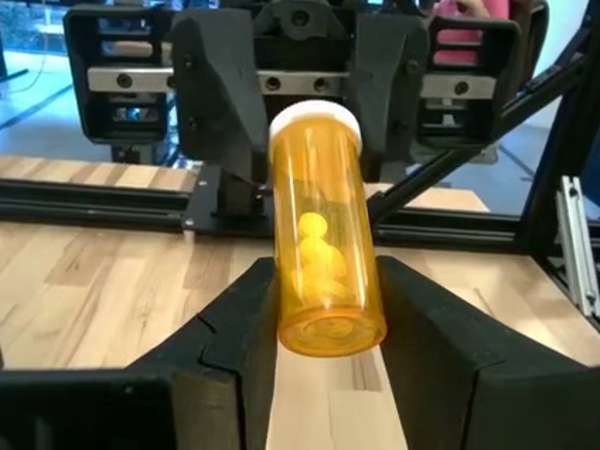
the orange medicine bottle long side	0.063 meters
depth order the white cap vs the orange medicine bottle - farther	The white cap
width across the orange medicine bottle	0.021 meters
